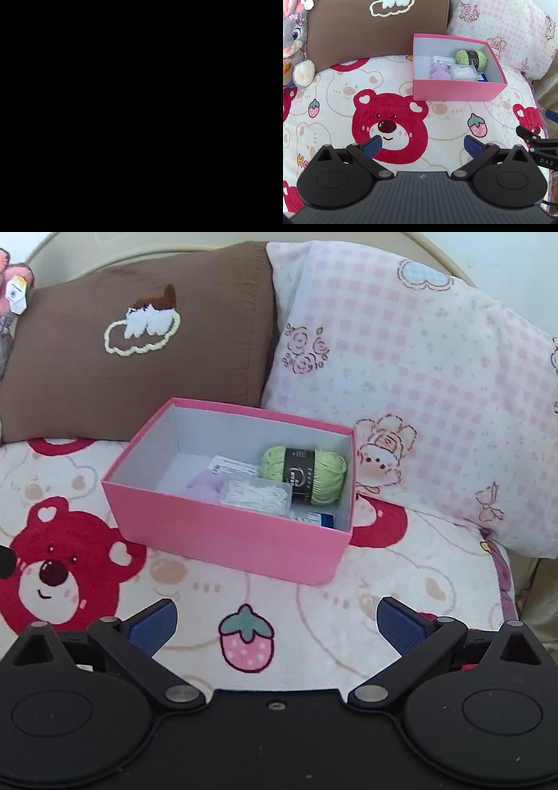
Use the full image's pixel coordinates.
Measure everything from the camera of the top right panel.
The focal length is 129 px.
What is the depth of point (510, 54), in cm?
43.3
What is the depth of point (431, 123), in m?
0.371
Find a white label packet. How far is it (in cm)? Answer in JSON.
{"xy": [443, 60], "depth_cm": 45.0}
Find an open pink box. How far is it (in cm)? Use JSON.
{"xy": [457, 91], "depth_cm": 35.3}
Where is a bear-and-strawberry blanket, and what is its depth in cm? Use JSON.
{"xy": [334, 96], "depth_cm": 38.5}
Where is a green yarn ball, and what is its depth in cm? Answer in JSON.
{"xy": [471, 57], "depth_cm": 40.9}
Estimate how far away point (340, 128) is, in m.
0.336
